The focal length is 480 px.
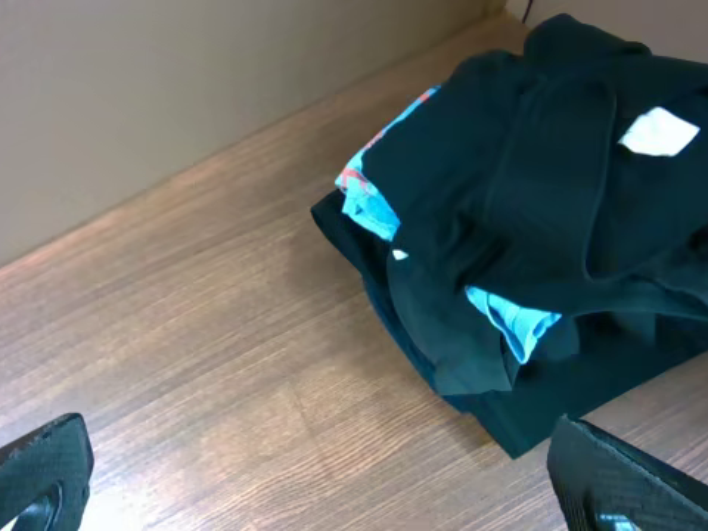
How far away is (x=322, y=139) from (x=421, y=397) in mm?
316

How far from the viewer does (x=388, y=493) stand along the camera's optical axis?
1.293 feet

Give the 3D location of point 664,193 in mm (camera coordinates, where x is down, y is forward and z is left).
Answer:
(-39, 265, -167)

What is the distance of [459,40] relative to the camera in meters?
0.63

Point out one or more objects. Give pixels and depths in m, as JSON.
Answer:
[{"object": "light-blue garment", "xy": [372, 208], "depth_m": 0.407}, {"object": "crumpled black T-shirt", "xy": [571, 164], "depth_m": 0.279}, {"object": "small white label", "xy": [660, 134], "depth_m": 0.274}]

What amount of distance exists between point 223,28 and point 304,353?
31.4 cm

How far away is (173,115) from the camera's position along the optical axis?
0.49 meters

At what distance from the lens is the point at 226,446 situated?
41.8cm

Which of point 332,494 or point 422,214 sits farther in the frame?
point 332,494

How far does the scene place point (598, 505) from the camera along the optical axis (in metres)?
0.08

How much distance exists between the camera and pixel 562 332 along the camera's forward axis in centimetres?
34.5

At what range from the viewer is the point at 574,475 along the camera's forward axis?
0.09 m

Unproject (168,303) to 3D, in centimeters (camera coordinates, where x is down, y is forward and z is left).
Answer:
(3.9, 48.3, 19.1)

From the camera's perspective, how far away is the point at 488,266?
0.33 metres

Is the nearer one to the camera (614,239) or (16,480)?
(16,480)

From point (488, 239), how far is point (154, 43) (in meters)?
0.33

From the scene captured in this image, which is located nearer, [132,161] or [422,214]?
[422,214]

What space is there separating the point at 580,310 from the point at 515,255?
6.0cm
